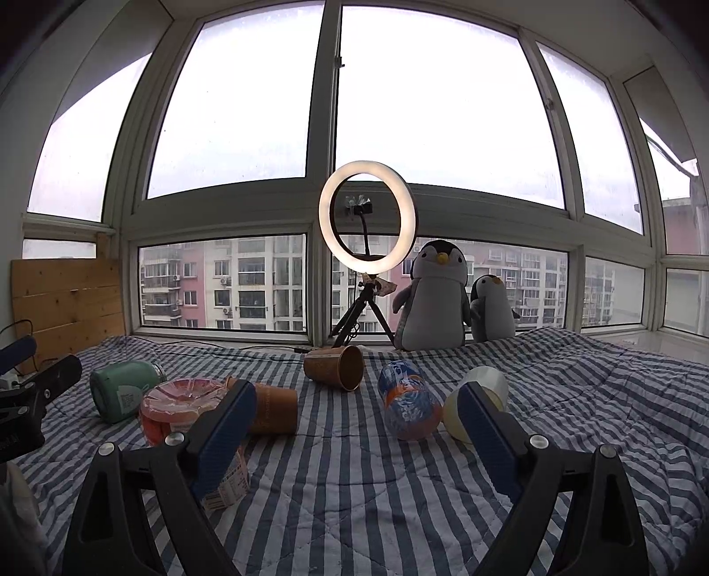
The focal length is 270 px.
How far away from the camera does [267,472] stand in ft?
0.726

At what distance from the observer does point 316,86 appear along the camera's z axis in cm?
63.6

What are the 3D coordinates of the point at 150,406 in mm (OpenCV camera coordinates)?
(-153, 74, 152)

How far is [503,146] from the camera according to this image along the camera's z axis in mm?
717

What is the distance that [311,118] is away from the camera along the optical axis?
65.2 cm

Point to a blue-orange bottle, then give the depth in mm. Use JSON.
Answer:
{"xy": [408, 407], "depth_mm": 272}

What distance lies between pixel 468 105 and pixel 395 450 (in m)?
1.011

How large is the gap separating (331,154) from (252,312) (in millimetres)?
512

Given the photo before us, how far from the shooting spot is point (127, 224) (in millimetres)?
661

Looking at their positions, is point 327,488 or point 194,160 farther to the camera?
point 194,160

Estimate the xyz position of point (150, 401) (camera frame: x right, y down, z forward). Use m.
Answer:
(-0.159, 0.073, 0.159)

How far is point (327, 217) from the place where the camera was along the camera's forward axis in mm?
633

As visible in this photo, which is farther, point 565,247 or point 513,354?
point 565,247

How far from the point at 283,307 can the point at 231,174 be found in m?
0.438

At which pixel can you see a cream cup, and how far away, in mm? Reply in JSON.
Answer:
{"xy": [488, 379], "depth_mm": 286}

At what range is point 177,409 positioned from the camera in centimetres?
15.7

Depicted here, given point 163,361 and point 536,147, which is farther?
point 536,147

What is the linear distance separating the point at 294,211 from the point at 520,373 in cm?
66.0

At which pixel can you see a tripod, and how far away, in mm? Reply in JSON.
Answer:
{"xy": [363, 299], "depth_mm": 643}

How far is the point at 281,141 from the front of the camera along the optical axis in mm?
679
